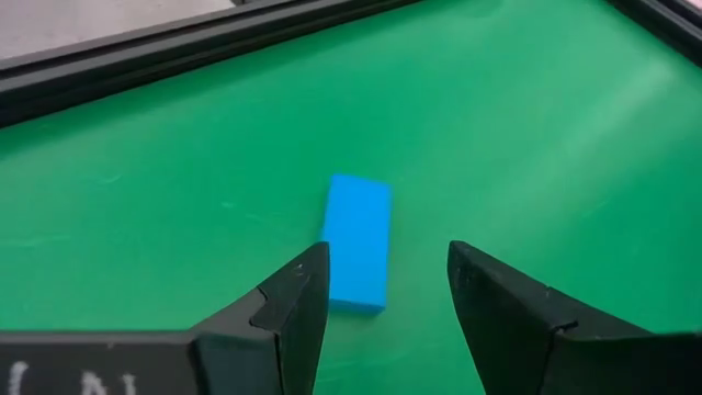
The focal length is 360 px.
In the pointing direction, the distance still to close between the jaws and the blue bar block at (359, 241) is 41mm.
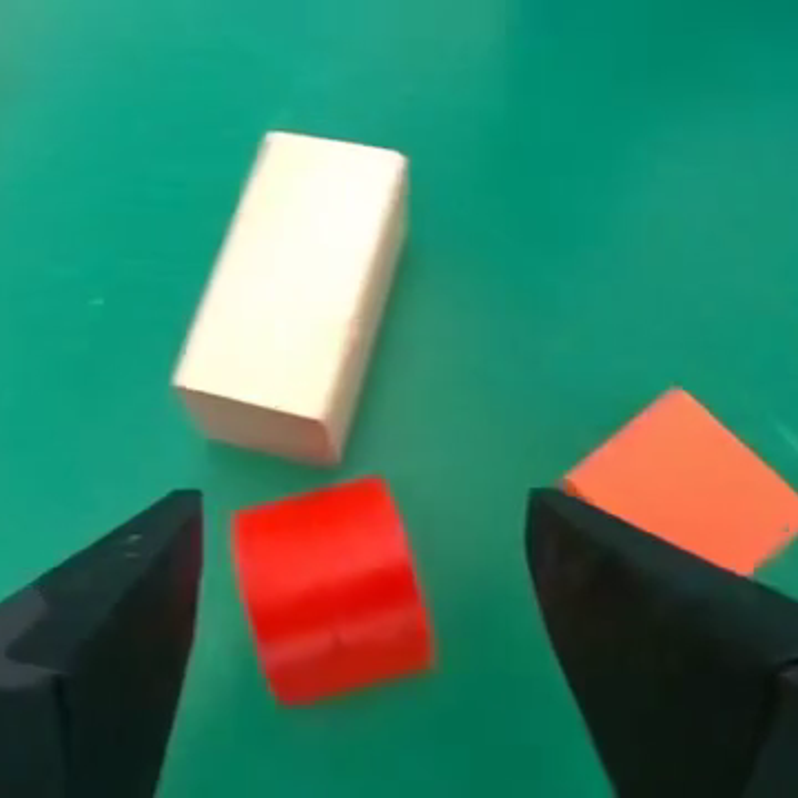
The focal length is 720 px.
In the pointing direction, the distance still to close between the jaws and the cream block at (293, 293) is 38mm.
